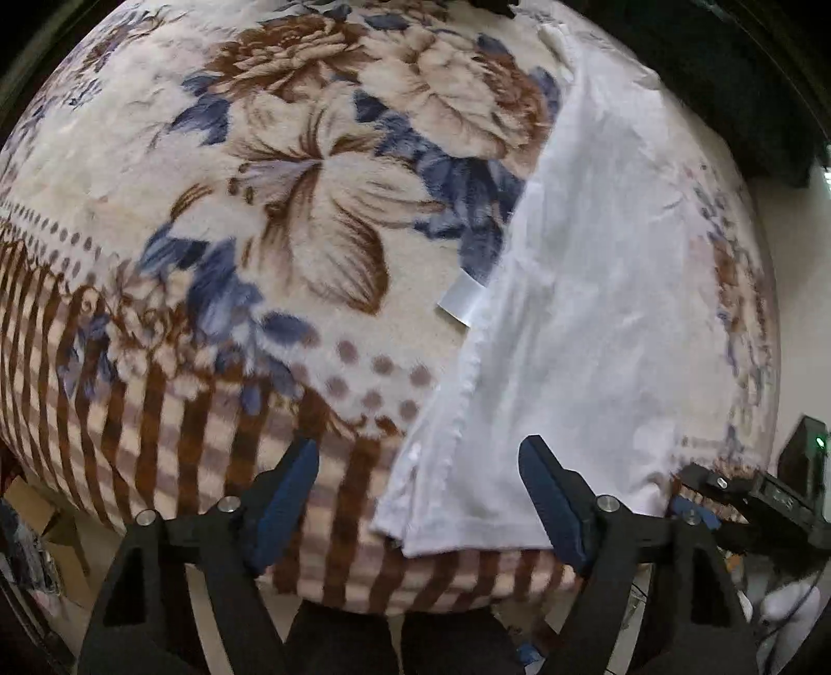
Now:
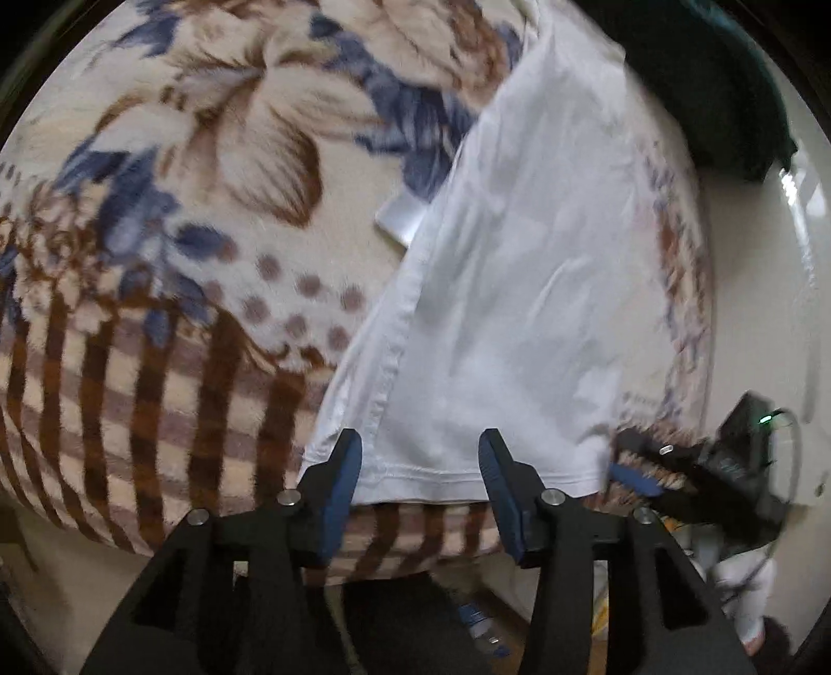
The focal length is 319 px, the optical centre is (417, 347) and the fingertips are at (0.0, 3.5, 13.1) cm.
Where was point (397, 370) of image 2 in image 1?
[459, 438]
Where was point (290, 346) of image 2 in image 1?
[367, 417]
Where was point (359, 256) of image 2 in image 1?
[425, 338]
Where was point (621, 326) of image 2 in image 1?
[678, 374]
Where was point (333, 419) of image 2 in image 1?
[403, 477]
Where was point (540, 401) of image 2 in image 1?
[597, 457]
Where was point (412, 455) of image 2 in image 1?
[474, 509]
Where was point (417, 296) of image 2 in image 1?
[476, 374]
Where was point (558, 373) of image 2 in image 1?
[613, 429]
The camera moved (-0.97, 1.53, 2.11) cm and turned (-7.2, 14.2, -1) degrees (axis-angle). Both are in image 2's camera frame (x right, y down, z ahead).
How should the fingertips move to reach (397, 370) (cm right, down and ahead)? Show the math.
Match in image 1: (459, 438)
Lens distortion: too large to triangulate
Estimated depth ≈ 14.2 cm
Right of the camera = (x - centre x) × depth / focal length = (397 - 417) × 14.2 / 319 = -0.9 cm
Down from the camera = (y - centre y) × depth / focal length = (370 - 347) × 14.2 / 319 = 1.0 cm
From the fingertips = (right, down, depth) - fingertips = (-0.9, 1.0, 14.2) - (0.0, 3.5, 13.1) = (-0.9, -2.5, 1.1) cm
Between the fingers? no
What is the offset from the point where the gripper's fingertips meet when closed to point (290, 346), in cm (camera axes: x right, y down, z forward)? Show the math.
Match in image 1: (367, 417)
Lens distortion: small
Corrected for the turn = (367, 417) rotated by (7.2, -14.2, 1) degrees = (282, 378)
Parallax in y = 378 - 346 = 32 px
Pixels from centre = 378 - 347 = 31 px
Depth = (focal length × move down - pixels from centre × move ahead) / parallax = (319 × 1.53 - 31 × 2.11) / 32 = (488.07 - 65.41) / 32 = 422.66 / 32 = 13.2 cm
Right of the camera ≈ -5.6 cm
Down from the camera ≈ 0.0 cm
From the fingertips = (right, down, depth) - fingertips = (-5.6, 0.0, 13.2) - (0.0, 3.5, 13.1) = (-5.6, -3.5, 0.1) cm
Between the fingers? no
